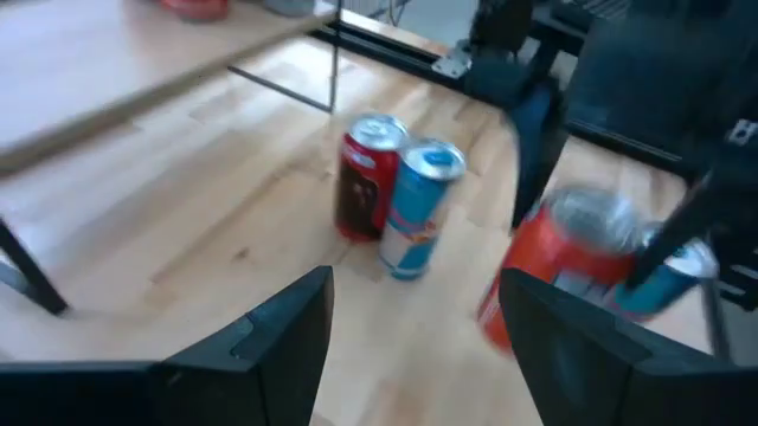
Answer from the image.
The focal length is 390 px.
- Relative to the red can seen at [575, 237], is a leftward gripper move in the camera view a move away from or toward it?
[A] away from [B] toward
- [A] away from
- To centre the red can seen at [575, 237] in the photo, should the red can seen at [575, 237] be slid right or left, as seen from the camera?
[A] right [B] left
- [B] left
